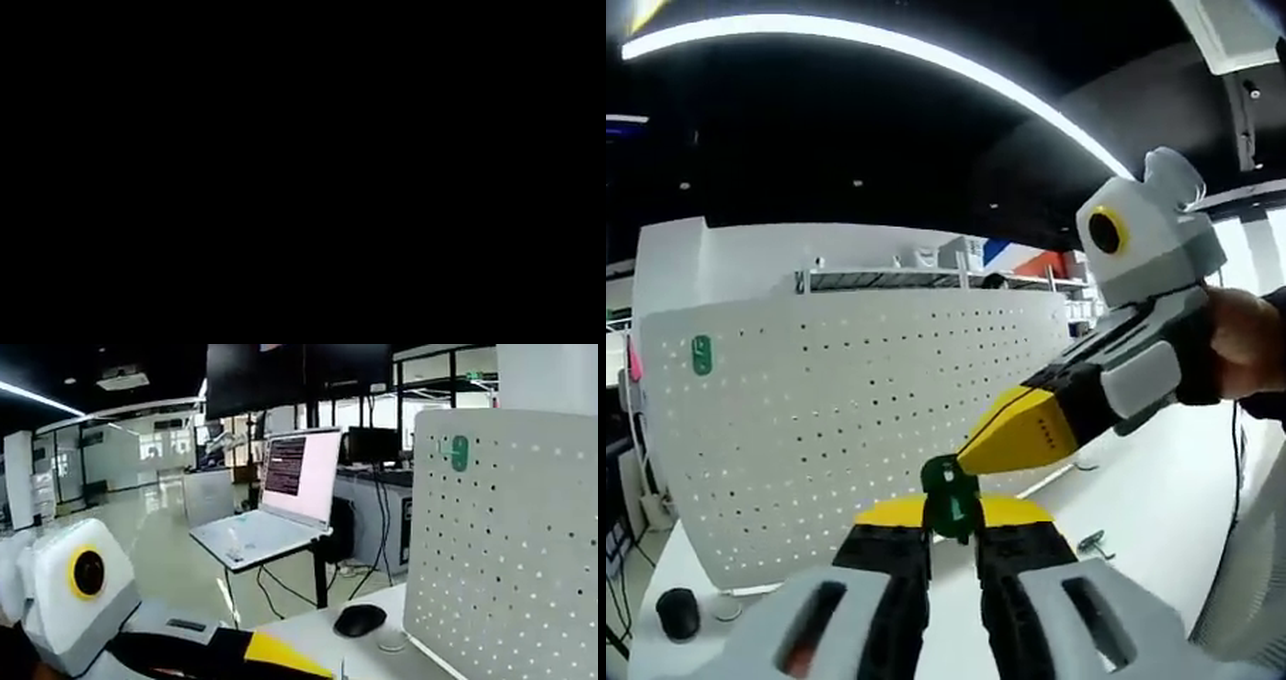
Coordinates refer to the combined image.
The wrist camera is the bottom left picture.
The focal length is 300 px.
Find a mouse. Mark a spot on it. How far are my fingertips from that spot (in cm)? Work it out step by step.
Where the fingertips would meet: at (362, 662), depth ~ 12.8 cm
Mouse: at (360, 619), depth ~ 53.0 cm
Forward = object depth - fingertip depth = 53.0 - 12.8 = 40.2 cm
Right of the fingertips ~ 3.1 cm
Down from the fingertips ~ 9.0 cm
Distance = sqrt(forward**2 + right**2 + down**2) = sqrt(40.2**2 + 3.1**2 + 9.0**2) = 41.3 cm
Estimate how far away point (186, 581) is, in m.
2.442
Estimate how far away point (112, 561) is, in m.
0.130
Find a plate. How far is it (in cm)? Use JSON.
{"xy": [576, 616], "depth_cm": 22.3}
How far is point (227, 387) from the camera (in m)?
0.726
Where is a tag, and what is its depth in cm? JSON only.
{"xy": [459, 452], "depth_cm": 33.3}
